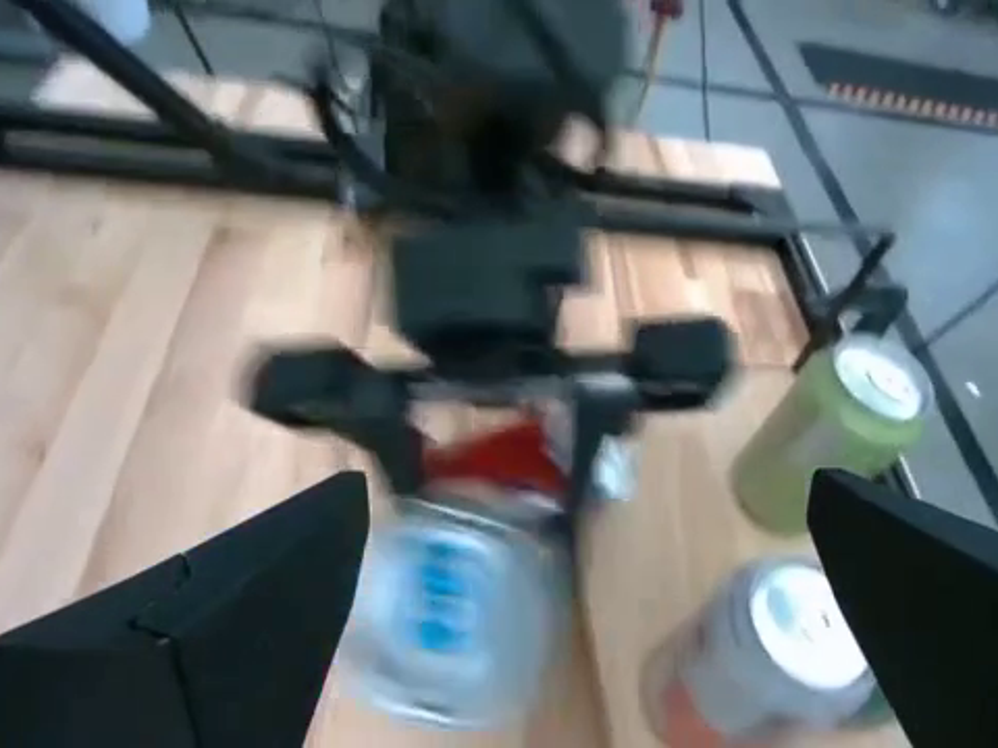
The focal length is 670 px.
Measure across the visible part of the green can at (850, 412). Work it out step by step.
Actual span ~ 13.3 cm
Edge pixels: (748, 515), (910, 353)
Span in the image = sqrt((910 - 748)**2 + (515 - 353)**2) = 229 px
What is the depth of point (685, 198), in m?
0.68
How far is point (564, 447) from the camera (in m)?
0.25
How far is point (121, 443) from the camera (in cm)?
42.7
